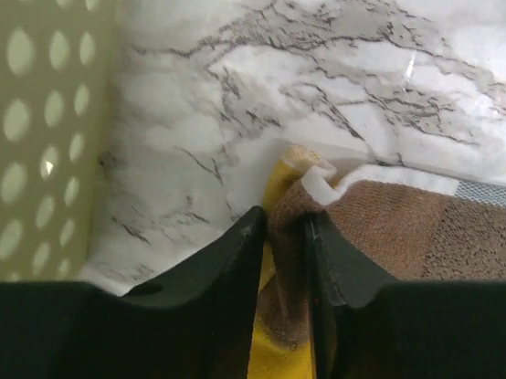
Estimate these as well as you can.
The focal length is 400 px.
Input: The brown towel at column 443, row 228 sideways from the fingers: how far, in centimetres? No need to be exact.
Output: Around 6 centimetres right.
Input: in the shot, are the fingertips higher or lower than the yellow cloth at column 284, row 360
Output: The fingertips are higher in the shot.
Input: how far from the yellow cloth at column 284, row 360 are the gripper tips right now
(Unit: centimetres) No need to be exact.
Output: About 7 centimetres.
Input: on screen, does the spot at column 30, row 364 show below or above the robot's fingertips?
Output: In the frame, the spot at column 30, row 364 is below the robot's fingertips.
